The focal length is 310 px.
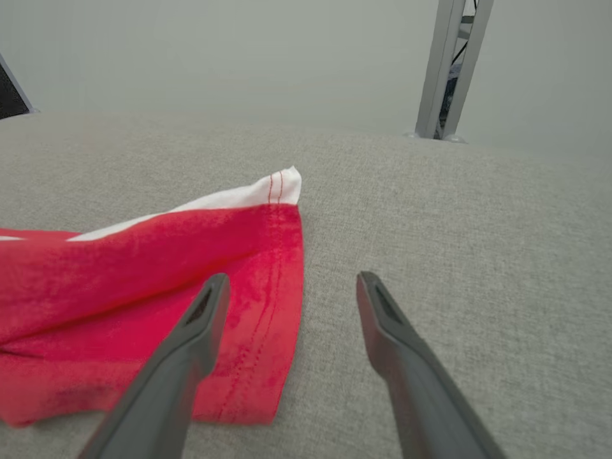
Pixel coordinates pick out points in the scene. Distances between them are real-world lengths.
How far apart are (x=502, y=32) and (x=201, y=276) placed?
20.77 inches

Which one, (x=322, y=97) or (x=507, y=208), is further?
(x=322, y=97)

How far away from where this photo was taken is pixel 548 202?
0.674 feet

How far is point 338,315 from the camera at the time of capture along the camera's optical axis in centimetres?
14.2

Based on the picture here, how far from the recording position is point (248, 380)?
0.383 feet

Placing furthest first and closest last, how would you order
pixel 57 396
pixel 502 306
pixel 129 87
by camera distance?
pixel 129 87 → pixel 502 306 → pixel 57 396

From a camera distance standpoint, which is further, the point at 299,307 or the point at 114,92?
the point at 114,92

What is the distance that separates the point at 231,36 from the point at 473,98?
0.411 meters

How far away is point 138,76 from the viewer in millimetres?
664

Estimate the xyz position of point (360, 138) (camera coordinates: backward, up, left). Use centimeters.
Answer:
(-28.5, 7.9, -4.7)

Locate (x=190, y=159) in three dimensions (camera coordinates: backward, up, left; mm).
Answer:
(-266, 60, 98)

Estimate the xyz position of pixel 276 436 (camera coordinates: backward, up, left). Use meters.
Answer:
(-0.106, -0.073, 0.010)

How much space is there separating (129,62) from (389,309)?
2.534 ft

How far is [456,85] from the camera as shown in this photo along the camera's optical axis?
0.516 meters

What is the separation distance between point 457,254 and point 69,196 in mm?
270

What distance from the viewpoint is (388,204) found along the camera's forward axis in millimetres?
204

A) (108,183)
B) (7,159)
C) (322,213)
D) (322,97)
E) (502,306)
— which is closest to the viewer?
(502,306)

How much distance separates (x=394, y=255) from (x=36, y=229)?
0.752 feet

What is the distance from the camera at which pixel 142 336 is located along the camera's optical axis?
0.130m

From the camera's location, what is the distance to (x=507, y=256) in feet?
0.549

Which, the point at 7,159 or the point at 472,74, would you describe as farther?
the point at 472,74

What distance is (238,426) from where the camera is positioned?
4.28 inches

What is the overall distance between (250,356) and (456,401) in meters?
0.085
